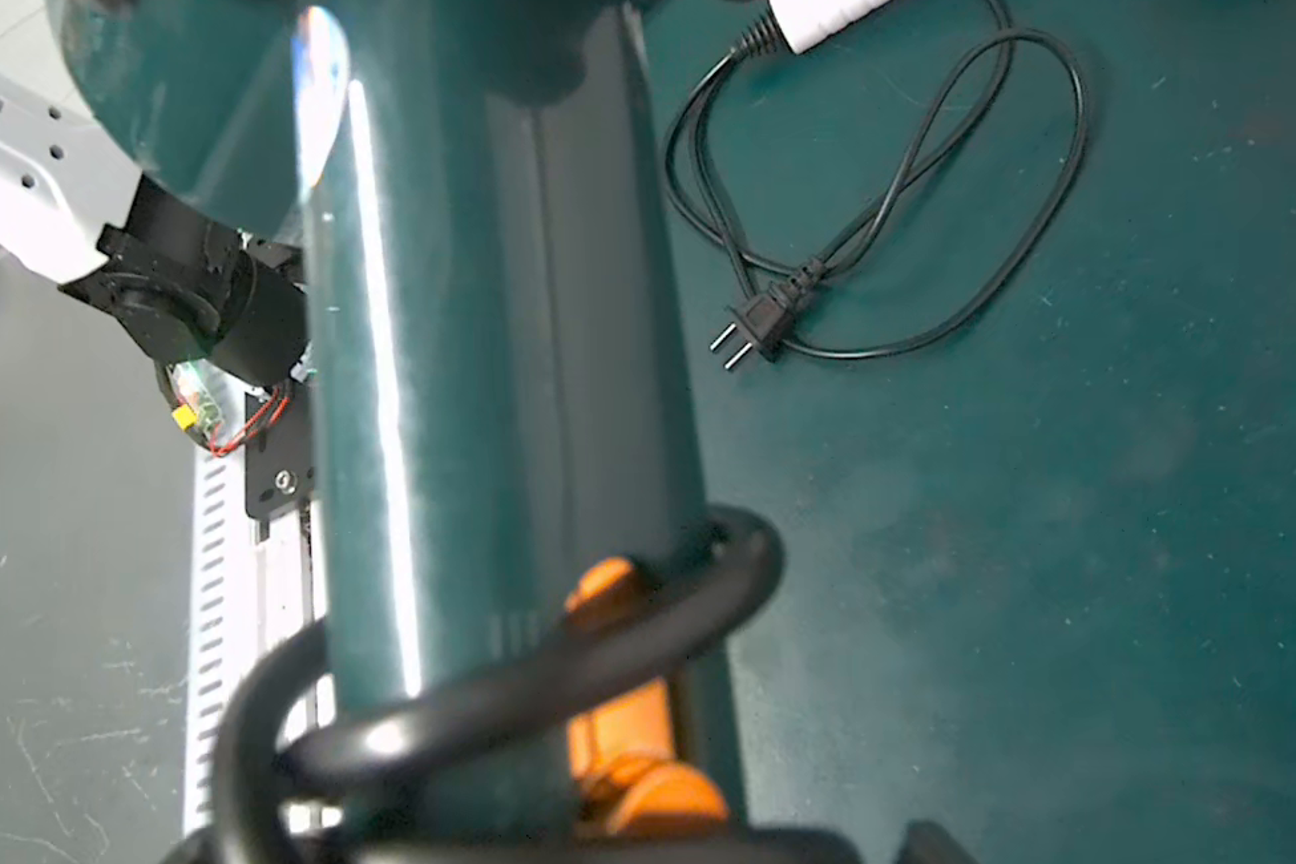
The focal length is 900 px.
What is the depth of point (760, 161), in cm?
45.6
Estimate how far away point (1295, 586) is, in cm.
28.9
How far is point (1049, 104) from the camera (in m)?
0.40
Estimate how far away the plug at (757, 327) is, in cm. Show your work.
Real size ≈ 4.7 cm
Opposite edges: (730, 369), (790, 277)
Size in pixels = sqrt((790 - 730)^2 + (369 - 277)^2) = 110 px
Depth = focal length * real size / size in pixels = 900 * 4.7 / 110 = 38.5 cm
